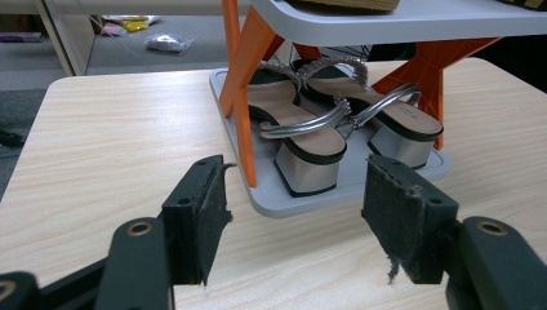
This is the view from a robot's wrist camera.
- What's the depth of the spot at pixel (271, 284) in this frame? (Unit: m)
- Around 0.216 m.
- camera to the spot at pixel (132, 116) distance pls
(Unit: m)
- Around 0.337 m.
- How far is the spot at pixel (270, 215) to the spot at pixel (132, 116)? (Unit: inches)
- Around 8.3 in.
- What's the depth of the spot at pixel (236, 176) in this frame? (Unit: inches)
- Around 11.4 in.
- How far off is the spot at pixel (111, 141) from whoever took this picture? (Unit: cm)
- Around 30.4 cm.
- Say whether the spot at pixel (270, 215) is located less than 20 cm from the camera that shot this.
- No.
